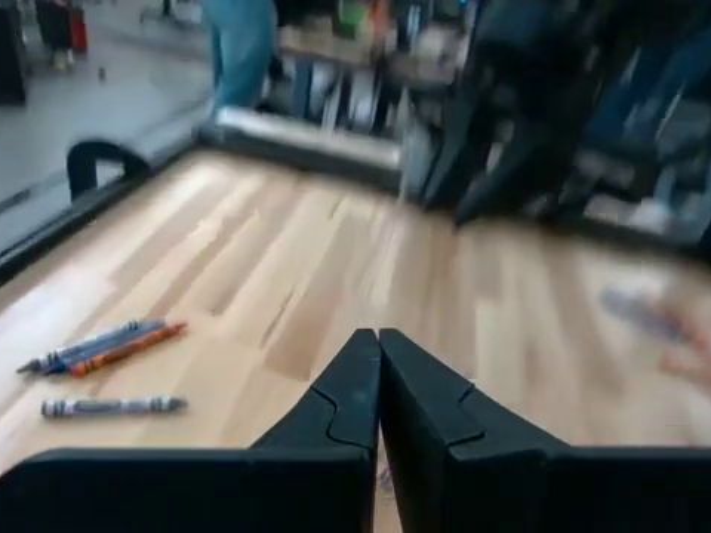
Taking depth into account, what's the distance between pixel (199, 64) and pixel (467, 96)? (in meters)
5.05

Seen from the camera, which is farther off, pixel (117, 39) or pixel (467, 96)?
pixel (117, 39)

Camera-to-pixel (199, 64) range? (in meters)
4.72

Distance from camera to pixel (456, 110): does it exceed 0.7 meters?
nope

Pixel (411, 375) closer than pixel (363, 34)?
yep

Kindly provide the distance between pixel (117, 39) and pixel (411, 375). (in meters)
6.05

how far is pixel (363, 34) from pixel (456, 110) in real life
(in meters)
1.74

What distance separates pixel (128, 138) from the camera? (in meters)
2.94

